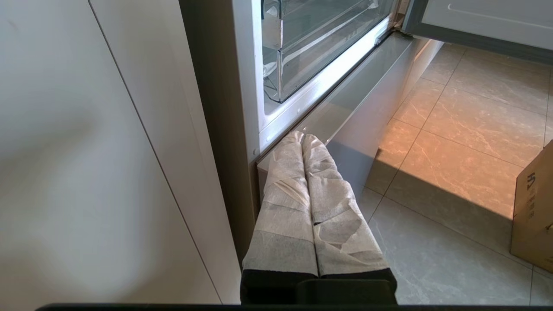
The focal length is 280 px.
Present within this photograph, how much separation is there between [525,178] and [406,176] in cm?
53.7

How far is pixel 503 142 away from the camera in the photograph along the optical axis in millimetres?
1664

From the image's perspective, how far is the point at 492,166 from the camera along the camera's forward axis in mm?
1535

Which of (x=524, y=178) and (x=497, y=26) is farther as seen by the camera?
(x=524, y=178)

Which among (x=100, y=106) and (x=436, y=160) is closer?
(x=100, y=106)

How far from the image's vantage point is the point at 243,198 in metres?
0.464

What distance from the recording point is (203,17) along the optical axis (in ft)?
0.861

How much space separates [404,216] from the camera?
4.298ft

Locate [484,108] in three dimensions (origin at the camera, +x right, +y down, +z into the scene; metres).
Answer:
(1.385, -0.338, 1.875)

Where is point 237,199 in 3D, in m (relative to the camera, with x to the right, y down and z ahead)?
(-0.066, 0.068, 0.473)

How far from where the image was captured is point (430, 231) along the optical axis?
1.263 metres

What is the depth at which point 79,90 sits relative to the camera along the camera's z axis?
0.191 metres

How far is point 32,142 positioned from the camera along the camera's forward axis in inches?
7.13

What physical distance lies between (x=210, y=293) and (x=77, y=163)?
42.0 cm

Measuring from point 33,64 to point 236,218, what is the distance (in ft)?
1.320

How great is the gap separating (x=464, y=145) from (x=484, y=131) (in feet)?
0.695

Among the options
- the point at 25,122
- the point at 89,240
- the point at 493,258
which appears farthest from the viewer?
the point at 493,258

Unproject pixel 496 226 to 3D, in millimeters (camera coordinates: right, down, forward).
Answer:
(1004, 313, 1287)

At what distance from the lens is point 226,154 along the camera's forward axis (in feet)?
1.305

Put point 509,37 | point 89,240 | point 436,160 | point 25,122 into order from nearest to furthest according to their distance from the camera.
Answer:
point 25,122, point 89,240, point 509,37, point 436,160

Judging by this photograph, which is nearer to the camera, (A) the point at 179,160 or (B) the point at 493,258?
(A) the point at 179,160

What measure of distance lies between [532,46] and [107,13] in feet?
2.486

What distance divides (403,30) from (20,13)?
74.3cm
